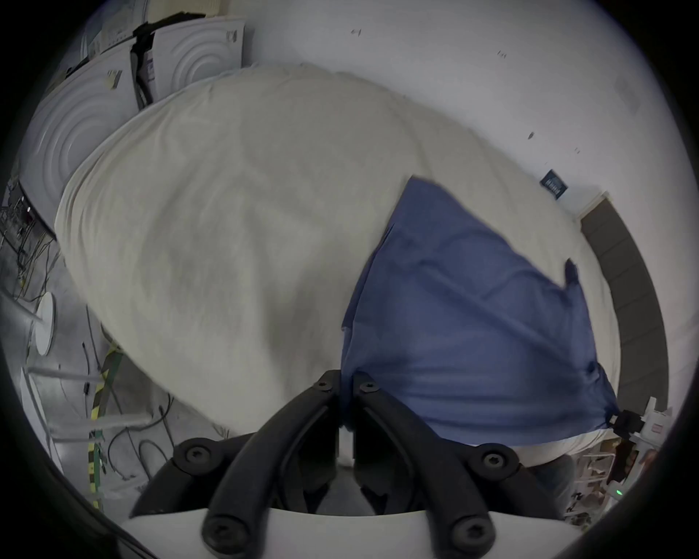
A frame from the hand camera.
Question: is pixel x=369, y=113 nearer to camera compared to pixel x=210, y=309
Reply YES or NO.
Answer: NO

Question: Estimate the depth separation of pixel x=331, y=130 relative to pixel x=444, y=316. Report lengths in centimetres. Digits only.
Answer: 9.5

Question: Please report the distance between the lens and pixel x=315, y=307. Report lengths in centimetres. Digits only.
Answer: 16.2

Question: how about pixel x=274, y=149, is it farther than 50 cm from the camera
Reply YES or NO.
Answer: NO

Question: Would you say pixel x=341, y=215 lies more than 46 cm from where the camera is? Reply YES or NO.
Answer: NO

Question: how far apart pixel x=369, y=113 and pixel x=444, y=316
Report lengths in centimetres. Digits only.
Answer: 45.3

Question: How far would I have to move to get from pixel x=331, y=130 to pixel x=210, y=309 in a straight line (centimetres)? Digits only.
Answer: 32.4

